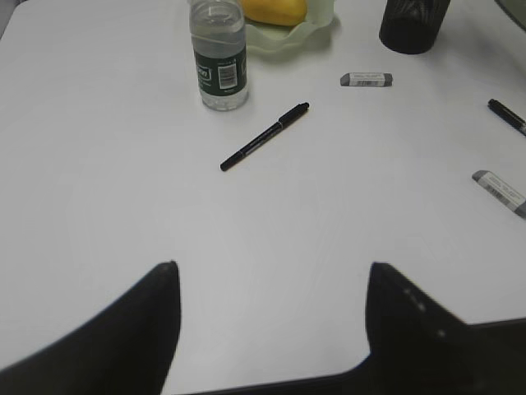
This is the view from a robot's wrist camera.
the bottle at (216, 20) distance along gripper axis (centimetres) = 34.7
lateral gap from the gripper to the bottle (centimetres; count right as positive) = -5.3
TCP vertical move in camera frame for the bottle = up
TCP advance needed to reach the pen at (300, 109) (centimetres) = 38.9
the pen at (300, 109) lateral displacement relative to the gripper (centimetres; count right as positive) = 3.9
